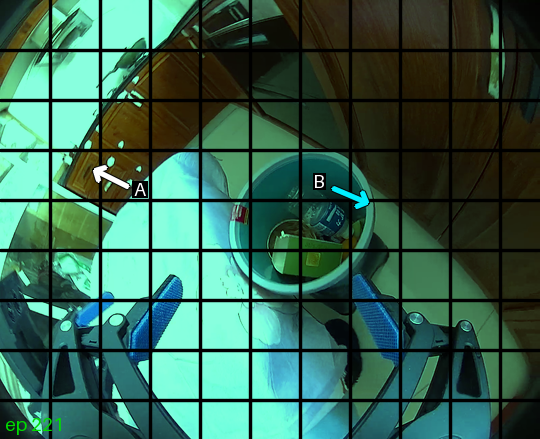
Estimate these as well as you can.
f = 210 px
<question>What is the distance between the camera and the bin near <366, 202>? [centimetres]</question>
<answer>25.3 centimeters or so.</answer>
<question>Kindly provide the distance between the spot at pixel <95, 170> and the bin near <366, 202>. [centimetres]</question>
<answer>Somewhere around 161.8 centimeters.</answer>
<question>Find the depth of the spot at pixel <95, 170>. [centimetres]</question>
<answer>107.8 centimeters or so.</answer>
